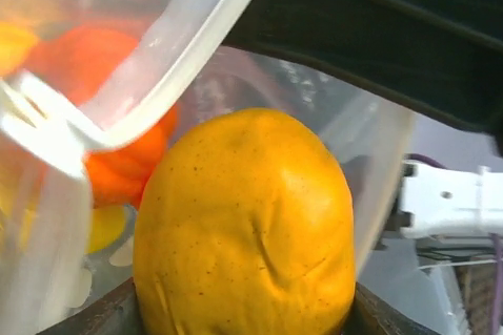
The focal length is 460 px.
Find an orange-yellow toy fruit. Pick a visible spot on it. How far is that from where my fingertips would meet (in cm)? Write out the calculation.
Where the fingertips would meet: at (245, 290), depth ≈ 14.9 cm
Orange-yellow toy fruit: at (243, 229), depth ≈ 10.5 cm
Forward = object depth − fingertip depth = 10.5 − 14.9 = -4.4 cm
Right of the fingertips ≈ 0.0 cm
Down from the fingertips ≈ -1.9 cm
Total distance = √(forward² + right² + down²) = √((-4.4)² + 0.0² + (-1.9)²) = 4.8 cm
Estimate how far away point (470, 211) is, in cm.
38.6
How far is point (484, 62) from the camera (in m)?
0.113
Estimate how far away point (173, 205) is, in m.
0.109
